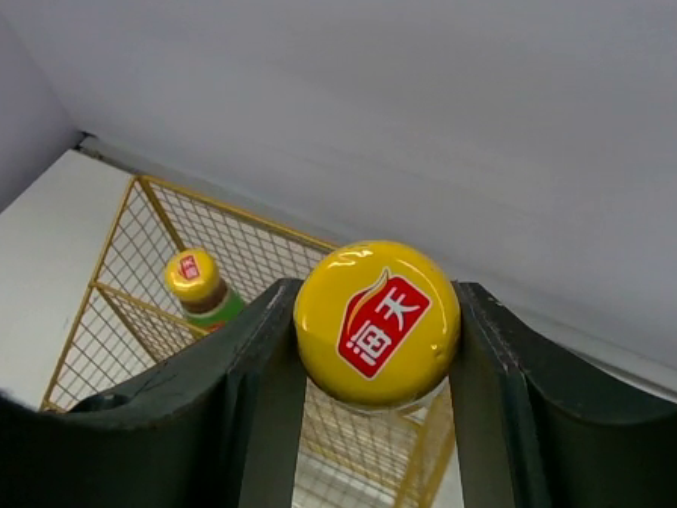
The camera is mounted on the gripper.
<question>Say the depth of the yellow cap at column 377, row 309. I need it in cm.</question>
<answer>Around 11.4 cm.</answer>
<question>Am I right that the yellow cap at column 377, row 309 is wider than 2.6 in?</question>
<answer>No.</answer>
